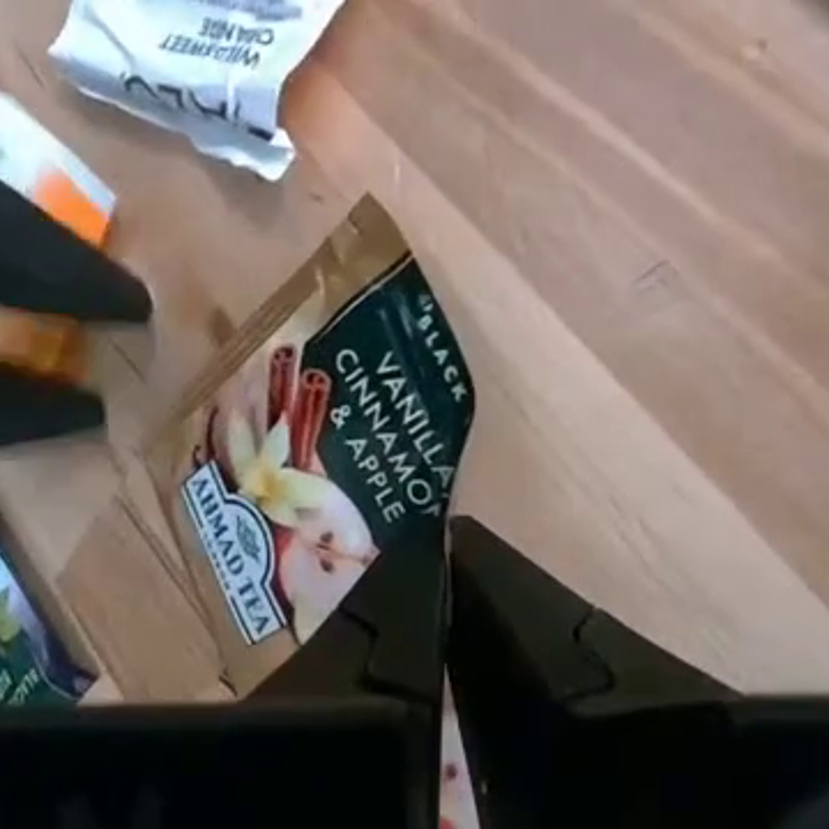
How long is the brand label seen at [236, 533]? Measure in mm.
34

